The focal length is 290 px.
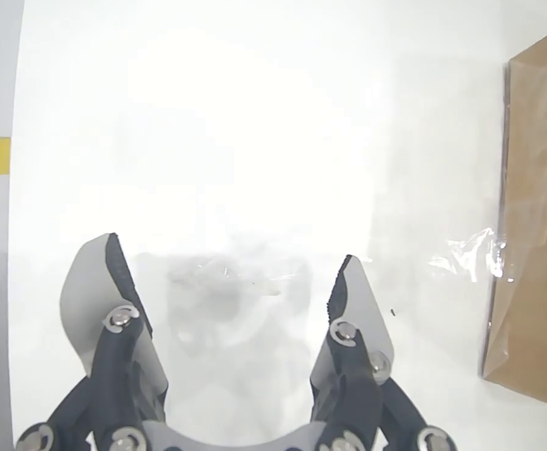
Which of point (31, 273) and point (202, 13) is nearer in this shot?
point (31, 273)

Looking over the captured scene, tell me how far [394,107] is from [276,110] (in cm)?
8.1

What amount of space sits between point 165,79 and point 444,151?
0.186 meters

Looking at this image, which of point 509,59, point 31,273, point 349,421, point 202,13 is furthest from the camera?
point 509,59

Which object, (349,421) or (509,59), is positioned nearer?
(349,421)

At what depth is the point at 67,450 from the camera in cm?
5.9

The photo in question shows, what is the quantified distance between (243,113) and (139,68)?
0.211 ft

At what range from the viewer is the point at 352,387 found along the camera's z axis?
0.074 m

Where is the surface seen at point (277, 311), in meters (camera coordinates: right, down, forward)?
(0.003, 0.051, 0.168)

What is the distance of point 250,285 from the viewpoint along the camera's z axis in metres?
0.166

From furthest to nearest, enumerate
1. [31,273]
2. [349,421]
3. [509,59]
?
[509,59] → [31,273] → [349,421]

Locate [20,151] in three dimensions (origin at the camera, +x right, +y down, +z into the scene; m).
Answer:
(-0.136, -0.042, 0.142)

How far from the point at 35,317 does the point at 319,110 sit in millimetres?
204

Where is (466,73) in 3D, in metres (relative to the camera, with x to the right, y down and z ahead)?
(0.137, -0.109, 0.227)

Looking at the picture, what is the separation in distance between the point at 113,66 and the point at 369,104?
15.8 cm

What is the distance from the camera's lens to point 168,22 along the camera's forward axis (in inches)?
6.81

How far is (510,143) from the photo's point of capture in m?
0.222

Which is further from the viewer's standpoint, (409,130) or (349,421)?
(409,130)

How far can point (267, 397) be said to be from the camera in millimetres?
160

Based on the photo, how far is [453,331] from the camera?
20.0 centimetres

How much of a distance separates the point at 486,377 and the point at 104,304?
242mm

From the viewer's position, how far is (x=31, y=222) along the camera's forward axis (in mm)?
138

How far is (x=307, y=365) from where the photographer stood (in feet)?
0.555
